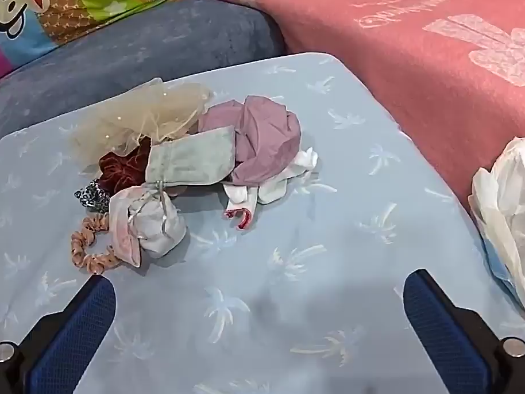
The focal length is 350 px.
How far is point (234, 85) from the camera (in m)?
0.549
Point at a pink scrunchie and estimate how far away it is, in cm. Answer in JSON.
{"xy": [92, 252], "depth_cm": 34.6}
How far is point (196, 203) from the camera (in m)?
0.380
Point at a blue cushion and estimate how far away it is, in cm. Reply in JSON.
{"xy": [149, 50], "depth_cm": 74.7}
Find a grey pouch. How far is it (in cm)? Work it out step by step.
Pixel: (189, 160)
Opposite edges: (148, 163), (234, 154)
Apparent span = sqrt((234 - 148)^2 + (163 - 154)^2) = 86 px
Physical span ≈ 9.1 cm
Distance from the camera = focal length * physical span / apparent span = 350 * 9.1 / 86 = 37.0 cm
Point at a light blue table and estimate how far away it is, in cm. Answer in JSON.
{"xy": [253, 349], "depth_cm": 25.6}
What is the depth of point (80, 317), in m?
0.085
